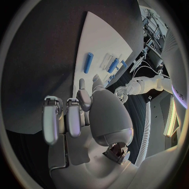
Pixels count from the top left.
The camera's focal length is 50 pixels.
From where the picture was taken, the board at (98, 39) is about 0.104 m away.
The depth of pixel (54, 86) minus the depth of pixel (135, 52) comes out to -0.199 m.
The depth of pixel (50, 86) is 0.118 m.
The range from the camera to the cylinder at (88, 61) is 0.124 m.
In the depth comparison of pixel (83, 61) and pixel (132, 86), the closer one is pixel (83, 61).
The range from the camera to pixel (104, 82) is 0.413 m.
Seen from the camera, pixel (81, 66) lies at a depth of 0.141 m.
